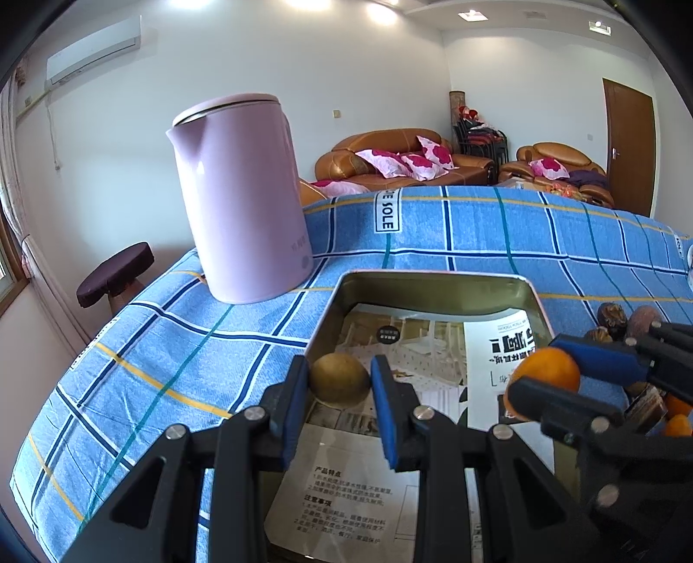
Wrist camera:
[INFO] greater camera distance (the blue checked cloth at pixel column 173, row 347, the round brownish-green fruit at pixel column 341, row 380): The blue checked cloth.
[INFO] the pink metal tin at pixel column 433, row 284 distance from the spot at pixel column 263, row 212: 16.9 cm.
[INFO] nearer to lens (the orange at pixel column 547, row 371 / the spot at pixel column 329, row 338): The orange at pixel column 547, row 371.
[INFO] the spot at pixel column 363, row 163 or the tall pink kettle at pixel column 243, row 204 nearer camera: The tall pink kettle at pixel column 243, row 204.
